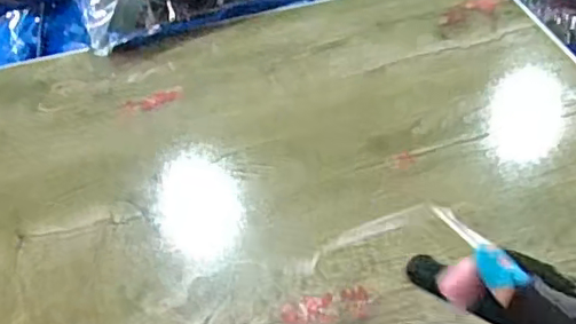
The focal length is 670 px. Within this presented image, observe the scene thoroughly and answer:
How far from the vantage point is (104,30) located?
2.313 ft

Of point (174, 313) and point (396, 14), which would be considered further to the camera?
point (396, 14)

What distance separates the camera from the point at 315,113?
65.0 centimetres

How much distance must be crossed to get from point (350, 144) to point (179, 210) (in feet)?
0.560

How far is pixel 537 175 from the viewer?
0.595 meters

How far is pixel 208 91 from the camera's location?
0.676 m

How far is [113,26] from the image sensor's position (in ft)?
2.284

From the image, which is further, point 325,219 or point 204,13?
point 204,13

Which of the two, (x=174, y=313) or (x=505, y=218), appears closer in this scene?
(x=174, y=313)

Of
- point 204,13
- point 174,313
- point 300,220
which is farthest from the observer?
point 204,13

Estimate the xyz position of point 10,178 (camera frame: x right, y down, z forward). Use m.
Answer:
(-0.255, 0.015, 0.597)

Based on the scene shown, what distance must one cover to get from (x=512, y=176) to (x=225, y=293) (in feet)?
0.883

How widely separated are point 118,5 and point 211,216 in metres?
0.281

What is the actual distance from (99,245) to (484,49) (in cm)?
43.2

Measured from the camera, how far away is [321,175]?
0.598 meters

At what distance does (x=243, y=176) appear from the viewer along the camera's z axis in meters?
0.593

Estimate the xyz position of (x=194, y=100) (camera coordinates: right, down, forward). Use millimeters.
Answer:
(-95, -62, 666)

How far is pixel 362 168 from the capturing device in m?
0.606

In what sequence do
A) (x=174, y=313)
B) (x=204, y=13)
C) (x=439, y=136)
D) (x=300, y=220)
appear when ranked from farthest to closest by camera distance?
1. (x=204, y=13)
2. (x=439, y=136)
3. (x=300, y=220)
4. (x=174, y=313)

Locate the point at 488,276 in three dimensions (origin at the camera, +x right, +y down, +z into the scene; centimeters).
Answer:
(10.2, 5.8, 35.3)

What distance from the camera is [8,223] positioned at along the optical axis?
1.846 feet

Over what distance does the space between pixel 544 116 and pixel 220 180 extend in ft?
0.998

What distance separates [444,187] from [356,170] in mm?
76
